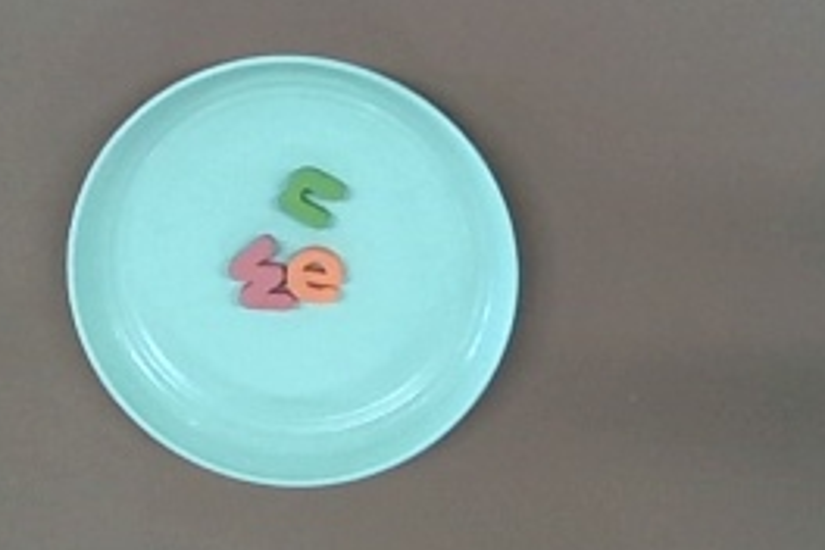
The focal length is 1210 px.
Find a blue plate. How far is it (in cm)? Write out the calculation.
Position in the image: (326, 392)
Edges: (70, 271), (517, 271)
Span in the image = 517 - 70 = 447 px
Physical span ≈ 19.8 cm
Distance from the camera = focal length · physical span / span in the image = 1210 · 19.8 / 447 = 53.6 cm
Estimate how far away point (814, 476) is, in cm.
56.8
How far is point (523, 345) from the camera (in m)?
0.559
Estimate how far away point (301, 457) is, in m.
0.563
